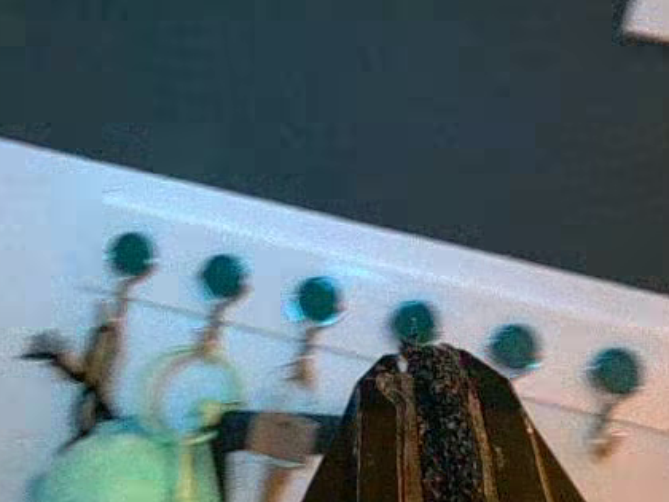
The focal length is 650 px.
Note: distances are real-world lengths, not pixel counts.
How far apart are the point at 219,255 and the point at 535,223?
13.6 cm

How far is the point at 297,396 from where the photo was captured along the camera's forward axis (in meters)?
0.27

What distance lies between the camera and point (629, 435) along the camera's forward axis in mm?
254

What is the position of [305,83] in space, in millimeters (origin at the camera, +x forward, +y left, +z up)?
(288, 13, 73)

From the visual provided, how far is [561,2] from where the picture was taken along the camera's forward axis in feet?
0.91

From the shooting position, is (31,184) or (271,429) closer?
(271,429)

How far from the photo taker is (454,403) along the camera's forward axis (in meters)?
0.08

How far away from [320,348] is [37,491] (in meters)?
0.12

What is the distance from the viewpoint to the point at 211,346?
277 mm

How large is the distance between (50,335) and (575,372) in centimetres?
22.6

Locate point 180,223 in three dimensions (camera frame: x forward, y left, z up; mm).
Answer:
(287, 67, 12)

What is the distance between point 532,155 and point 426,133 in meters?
0.05

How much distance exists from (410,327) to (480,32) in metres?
0.13

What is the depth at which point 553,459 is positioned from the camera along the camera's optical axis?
79mm

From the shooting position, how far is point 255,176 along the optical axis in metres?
0.29

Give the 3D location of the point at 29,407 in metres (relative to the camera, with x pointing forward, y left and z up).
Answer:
(0.281, 0.133, -0.068)

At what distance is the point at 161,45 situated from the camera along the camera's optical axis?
29.7 cm

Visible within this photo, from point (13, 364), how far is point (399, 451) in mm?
256

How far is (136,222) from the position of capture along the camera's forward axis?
0.947 feet
